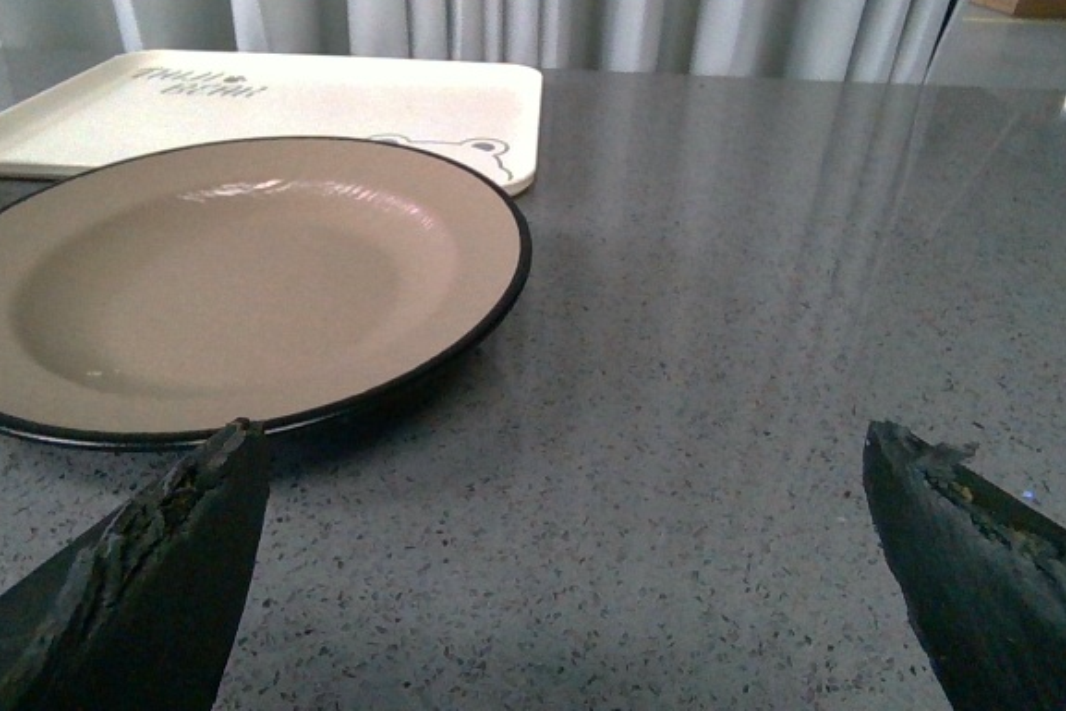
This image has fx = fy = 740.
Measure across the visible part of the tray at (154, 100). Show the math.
Actual span ≈ 39.3 cm
Edge pixels: (2, 111), (539, 127)
Span in pixels = √((539 − 2)² + (127 − 111)²) = 537 px
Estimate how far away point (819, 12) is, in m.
0.686
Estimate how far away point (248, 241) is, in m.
0.349
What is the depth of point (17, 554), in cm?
21.9
